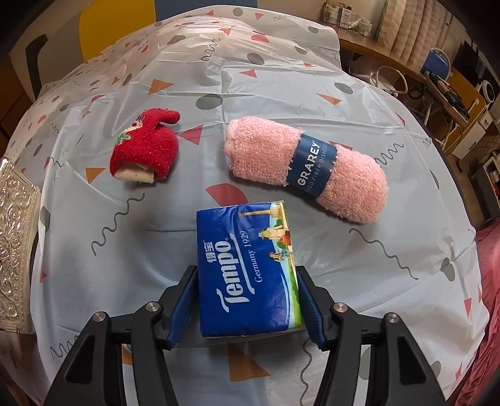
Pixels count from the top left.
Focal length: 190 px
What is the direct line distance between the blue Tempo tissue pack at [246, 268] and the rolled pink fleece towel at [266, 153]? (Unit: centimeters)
7.1
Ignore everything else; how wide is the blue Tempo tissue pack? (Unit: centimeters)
5.1
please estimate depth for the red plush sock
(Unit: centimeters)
11.0
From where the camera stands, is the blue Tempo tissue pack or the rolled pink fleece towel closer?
blue Tempo tissue pack
